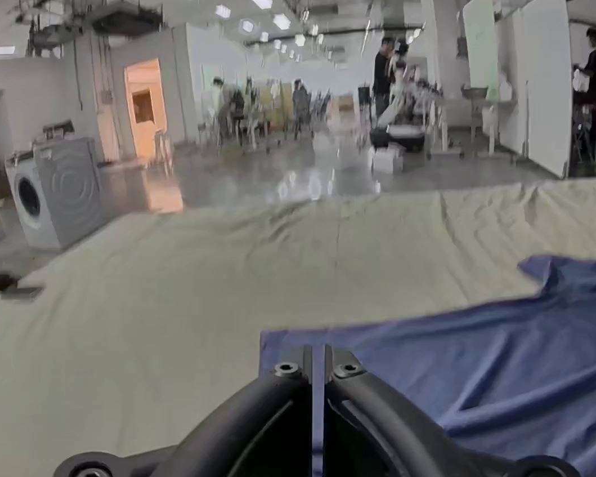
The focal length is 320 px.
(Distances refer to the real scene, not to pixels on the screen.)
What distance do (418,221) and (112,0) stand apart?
790.0cm

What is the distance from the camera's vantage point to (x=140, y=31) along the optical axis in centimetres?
565.4

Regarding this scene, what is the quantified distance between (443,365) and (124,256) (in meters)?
0.814

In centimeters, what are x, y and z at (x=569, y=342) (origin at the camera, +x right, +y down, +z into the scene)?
(38.0, 16.1, 33.4)

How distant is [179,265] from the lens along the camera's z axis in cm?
73.1

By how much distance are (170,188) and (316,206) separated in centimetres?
347.2

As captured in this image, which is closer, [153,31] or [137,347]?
[137,347]

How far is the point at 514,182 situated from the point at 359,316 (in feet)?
9.153

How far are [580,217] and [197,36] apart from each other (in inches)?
302.98

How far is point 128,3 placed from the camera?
473.4 centimetres

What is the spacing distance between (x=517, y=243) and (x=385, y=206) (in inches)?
15.90

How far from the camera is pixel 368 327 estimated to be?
1.519 feet

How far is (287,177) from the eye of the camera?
3604mm

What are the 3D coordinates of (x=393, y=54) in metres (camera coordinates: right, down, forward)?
(1.229, -2.372, 3.576)

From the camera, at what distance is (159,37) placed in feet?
19.334

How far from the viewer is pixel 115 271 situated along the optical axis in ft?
2.404

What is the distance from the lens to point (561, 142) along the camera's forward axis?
2120mm

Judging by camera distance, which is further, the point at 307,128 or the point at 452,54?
the point at 307,128

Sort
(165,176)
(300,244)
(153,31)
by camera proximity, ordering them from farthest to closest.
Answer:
(153,31) → (165,176) → (300,244)

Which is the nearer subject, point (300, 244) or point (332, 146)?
point (300, 244)

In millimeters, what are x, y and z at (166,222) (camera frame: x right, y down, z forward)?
(-447, -49, 1037)

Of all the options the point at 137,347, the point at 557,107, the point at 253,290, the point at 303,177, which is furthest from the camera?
the point at 303,177

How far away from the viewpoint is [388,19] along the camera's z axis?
5.977 m
